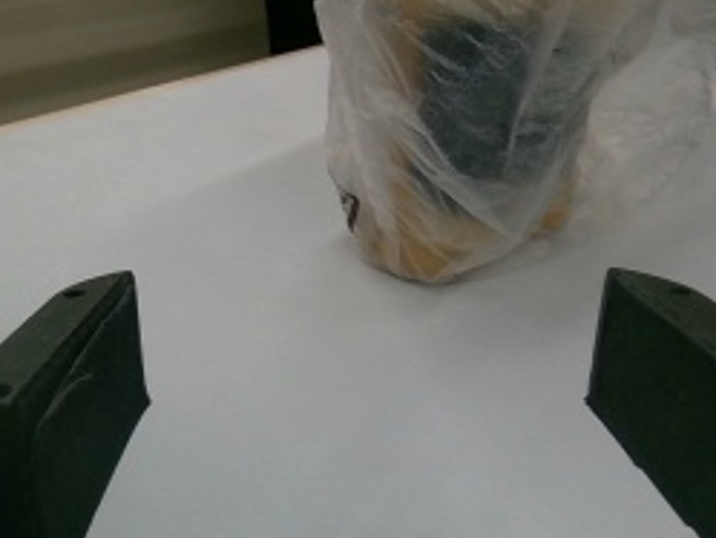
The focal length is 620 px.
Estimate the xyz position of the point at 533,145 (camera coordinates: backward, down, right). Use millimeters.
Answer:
(-263, -51, 72)

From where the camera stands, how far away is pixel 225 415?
213 mm

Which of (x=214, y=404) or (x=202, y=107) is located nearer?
(x=214, y=404)

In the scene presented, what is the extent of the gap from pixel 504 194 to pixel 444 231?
32 mm

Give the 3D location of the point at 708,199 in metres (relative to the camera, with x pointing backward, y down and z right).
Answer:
(-0.357, -0.038, 0.192)

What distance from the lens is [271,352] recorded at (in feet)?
0.789

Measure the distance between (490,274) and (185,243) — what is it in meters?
0.147

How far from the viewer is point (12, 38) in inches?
54.59

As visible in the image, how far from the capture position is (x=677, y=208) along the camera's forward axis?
34.8 centimetres

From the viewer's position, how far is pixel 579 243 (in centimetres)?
31.4

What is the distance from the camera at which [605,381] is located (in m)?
0.100

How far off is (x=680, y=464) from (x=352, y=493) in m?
0.121

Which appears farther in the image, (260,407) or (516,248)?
(516,248)

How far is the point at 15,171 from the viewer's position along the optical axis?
14.36 inches

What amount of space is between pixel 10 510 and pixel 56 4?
5.491ft

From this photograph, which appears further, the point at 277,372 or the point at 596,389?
the point at 277,372

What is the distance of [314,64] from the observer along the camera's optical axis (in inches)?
21.87
